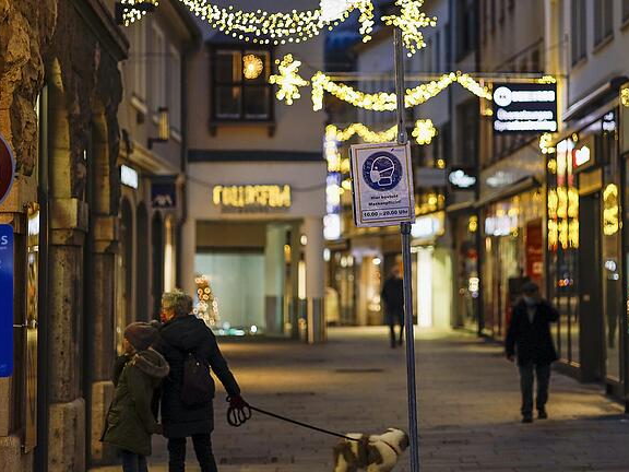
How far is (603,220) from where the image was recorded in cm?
2145

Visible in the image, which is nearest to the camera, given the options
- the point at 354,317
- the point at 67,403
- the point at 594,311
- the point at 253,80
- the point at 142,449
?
the point at 142,449

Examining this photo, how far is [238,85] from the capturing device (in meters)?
37.7

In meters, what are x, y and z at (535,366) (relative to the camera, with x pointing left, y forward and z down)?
(-2.70, 18.45, 1.60)

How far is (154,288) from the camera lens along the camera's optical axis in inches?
1273

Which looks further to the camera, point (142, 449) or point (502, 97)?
point (502, 97)

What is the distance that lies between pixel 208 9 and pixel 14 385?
6316 millimetres

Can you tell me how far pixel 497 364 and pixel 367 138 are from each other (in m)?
16.8

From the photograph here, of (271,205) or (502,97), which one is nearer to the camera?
(502,97)

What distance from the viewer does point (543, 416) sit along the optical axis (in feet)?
60.1

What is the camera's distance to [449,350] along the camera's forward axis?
34913 millimetres

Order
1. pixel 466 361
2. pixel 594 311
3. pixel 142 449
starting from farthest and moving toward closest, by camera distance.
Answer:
pixel 466 361, pixel 594 311, pixel 142 449

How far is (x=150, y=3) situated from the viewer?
16.3m

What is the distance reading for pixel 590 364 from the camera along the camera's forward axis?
24.0 m

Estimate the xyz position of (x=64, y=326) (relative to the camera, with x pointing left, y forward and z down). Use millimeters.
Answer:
(2172, 13218, 784)

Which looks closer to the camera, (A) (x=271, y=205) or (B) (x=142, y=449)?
(B) (x=142, y=449)

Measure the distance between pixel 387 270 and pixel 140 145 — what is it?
30.2 metres

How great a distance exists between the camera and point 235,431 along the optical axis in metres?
17.5

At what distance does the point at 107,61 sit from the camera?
51.9 feet

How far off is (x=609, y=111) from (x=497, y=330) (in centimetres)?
1766

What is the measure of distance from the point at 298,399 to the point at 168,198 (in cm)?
964

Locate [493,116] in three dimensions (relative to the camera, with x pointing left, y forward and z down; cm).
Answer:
(-294, 2482, -197)

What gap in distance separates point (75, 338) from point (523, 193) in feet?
67.7
